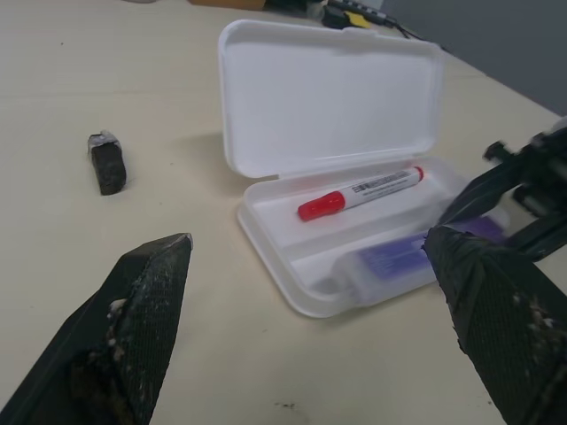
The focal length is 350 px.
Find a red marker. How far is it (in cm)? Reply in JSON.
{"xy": [359, 192], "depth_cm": 24.4}
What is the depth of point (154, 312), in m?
0.073
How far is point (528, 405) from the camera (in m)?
0.062
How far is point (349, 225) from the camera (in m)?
0.231
